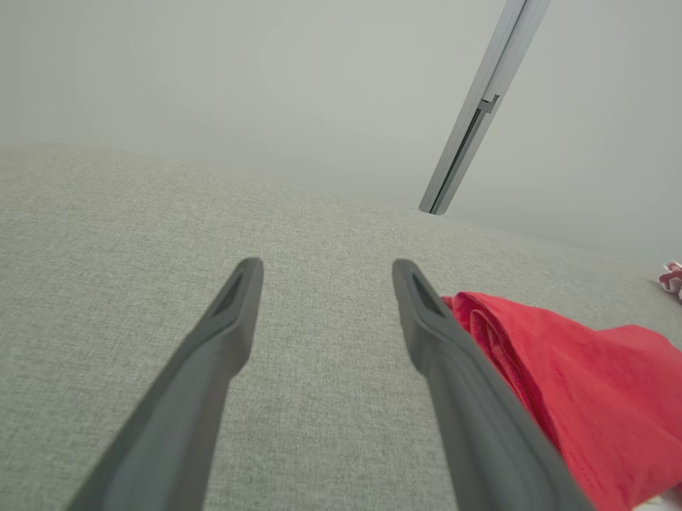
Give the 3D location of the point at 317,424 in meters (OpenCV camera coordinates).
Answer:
(-0.012, 0.089, 0.186)

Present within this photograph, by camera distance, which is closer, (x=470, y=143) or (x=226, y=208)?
(x=226, y=208)

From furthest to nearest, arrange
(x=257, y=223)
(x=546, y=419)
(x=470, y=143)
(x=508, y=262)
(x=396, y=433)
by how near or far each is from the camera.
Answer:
1. (x=470, y=143)
2. (x=508, y=262)
3. (x=257, y=223)
4. (x=396, y=433)
5. (x=546, y=419)

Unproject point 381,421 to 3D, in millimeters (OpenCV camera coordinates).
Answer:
(23, 93, 195)

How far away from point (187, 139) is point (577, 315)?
0.716m

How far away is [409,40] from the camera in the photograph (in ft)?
1.959

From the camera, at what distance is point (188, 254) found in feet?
0.869

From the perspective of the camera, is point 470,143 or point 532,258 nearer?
point 532,258

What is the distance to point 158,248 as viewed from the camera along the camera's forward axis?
0.264m

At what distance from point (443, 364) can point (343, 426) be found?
0.136 m

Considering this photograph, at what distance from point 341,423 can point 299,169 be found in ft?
2.012

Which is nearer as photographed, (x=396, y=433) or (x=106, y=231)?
(x=396, y=433)

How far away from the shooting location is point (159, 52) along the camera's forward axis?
1.993 ft

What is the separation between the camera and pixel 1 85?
25.14 inches

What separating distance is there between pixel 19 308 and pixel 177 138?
591 mm

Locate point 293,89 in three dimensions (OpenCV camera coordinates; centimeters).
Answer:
(-9.0, -31.4, 64.3)

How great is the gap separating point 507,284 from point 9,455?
367 millimetres

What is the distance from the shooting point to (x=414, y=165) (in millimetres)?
727

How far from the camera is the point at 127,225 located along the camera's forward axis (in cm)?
27.8

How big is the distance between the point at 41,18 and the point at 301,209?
0.647 meters

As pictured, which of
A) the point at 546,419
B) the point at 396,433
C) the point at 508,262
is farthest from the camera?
the point at 508,262

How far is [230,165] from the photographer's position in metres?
0.727

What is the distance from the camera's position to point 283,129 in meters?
0.685
